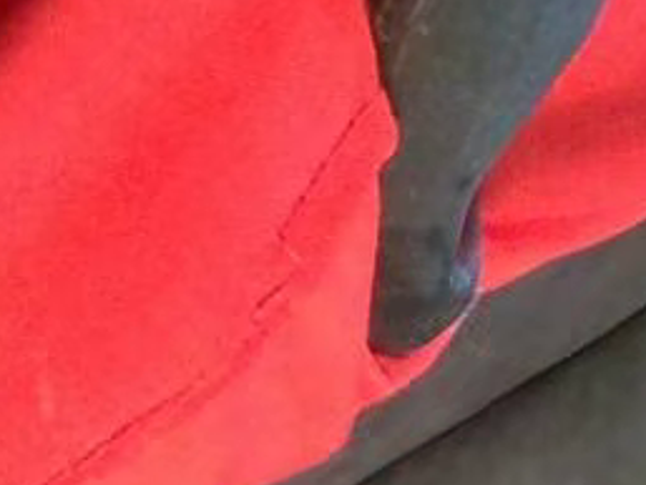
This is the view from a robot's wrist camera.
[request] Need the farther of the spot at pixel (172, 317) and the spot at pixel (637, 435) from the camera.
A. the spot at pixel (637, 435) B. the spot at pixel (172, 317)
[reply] A
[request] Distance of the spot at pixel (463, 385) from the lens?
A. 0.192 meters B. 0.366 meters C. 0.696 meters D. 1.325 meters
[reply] C
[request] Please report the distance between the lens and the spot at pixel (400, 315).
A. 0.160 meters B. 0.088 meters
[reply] B
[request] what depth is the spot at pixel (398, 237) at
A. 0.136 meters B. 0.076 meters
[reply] B
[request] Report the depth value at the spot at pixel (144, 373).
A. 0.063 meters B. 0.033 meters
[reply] A
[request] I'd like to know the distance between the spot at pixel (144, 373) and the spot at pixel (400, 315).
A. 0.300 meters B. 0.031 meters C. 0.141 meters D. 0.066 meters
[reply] B
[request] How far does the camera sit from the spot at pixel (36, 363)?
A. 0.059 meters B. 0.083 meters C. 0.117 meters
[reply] A
